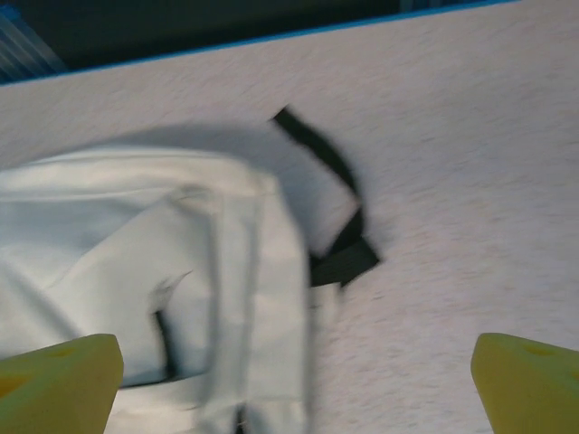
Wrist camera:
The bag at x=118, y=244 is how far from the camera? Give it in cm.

~26.4 centimetres

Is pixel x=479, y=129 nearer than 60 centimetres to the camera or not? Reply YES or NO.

YES

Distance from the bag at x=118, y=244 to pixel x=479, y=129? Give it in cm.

~36.3 centimetres

